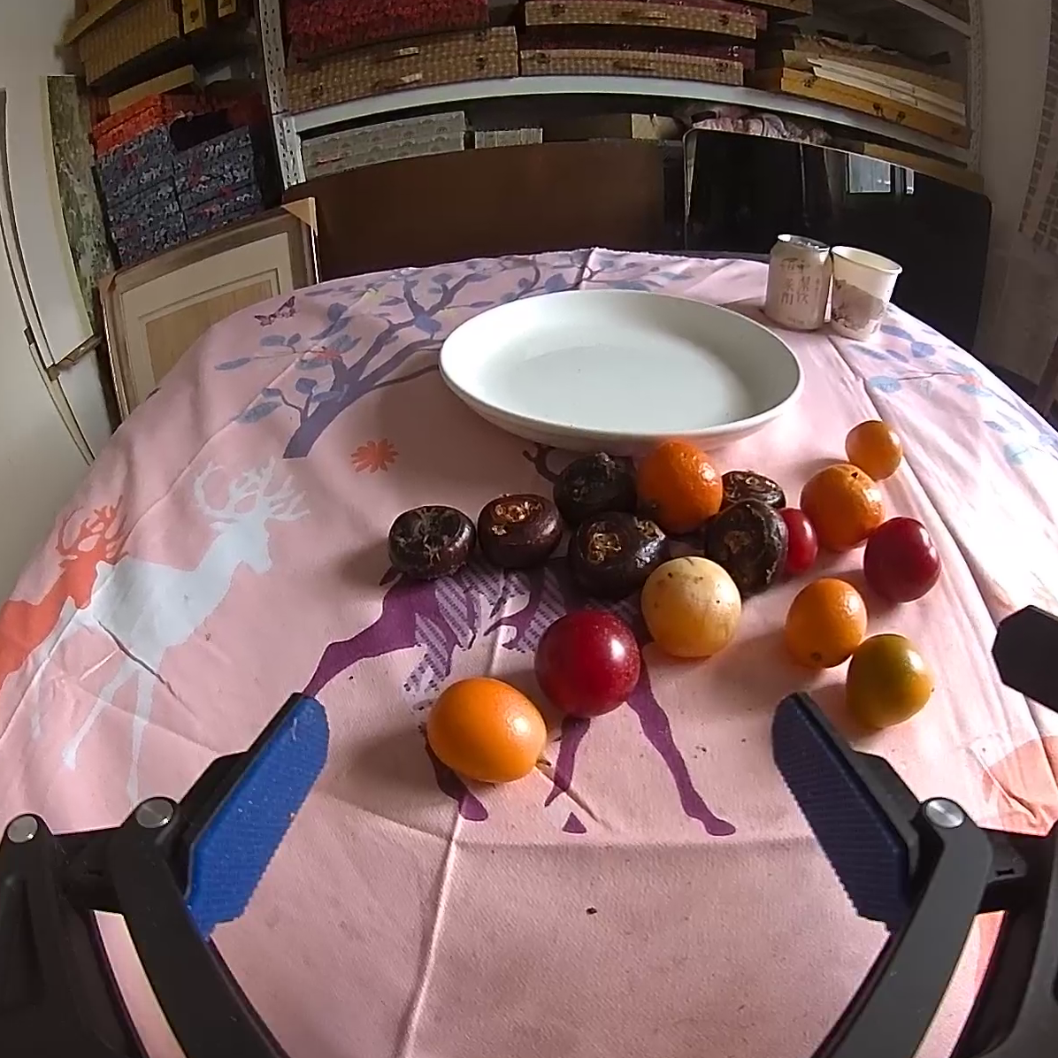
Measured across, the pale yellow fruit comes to 4.0 cm.
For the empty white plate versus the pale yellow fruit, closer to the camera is the pale yellow fruit.
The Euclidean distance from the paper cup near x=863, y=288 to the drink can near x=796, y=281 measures 6.9 cm.
